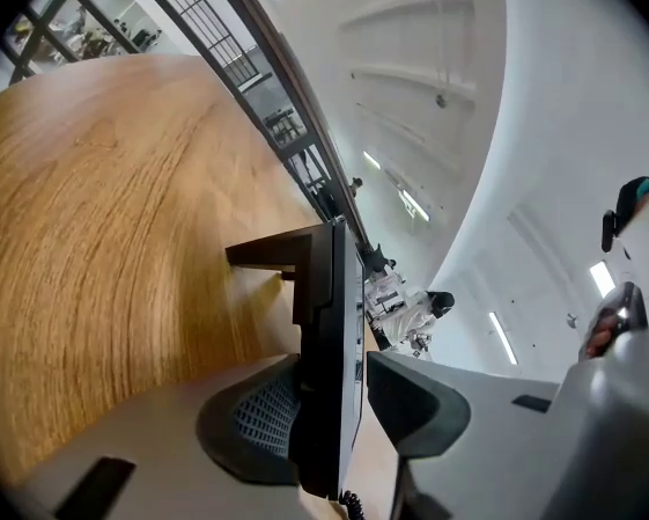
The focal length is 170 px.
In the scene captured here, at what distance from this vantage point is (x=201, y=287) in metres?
0.11

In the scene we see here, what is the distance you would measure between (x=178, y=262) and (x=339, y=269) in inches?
4.33

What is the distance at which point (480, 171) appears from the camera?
1.08 meters

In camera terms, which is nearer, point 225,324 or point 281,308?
point 225,324

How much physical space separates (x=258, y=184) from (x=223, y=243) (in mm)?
208

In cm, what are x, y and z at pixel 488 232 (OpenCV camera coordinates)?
(291.8, -53.4, 236.8)

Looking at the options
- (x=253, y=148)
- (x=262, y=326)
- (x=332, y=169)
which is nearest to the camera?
(x=262, y=326)

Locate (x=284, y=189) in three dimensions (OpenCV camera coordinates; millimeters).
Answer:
(-121, -210, 498)

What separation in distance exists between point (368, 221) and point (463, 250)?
142.54 inches

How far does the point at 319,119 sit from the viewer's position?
65.8 centimetres

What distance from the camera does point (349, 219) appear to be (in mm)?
1314

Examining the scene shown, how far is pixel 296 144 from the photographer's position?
73.0cm

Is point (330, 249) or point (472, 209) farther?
point (472, 209)

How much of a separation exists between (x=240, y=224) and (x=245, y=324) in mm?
123

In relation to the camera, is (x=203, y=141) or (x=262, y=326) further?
(x=203, y=141)

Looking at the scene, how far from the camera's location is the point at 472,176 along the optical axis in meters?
1.19

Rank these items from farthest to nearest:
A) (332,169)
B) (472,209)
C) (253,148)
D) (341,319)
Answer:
(472,209) → (332,169) → (253,148) → (341,319)

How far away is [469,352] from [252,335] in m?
5.58

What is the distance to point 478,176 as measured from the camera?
112.9 centimetres

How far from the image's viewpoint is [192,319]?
3.71 inches

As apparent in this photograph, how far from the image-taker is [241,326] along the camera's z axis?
131mm

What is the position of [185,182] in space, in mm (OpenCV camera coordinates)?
(-132, -74, 135)

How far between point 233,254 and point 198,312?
0.207ft
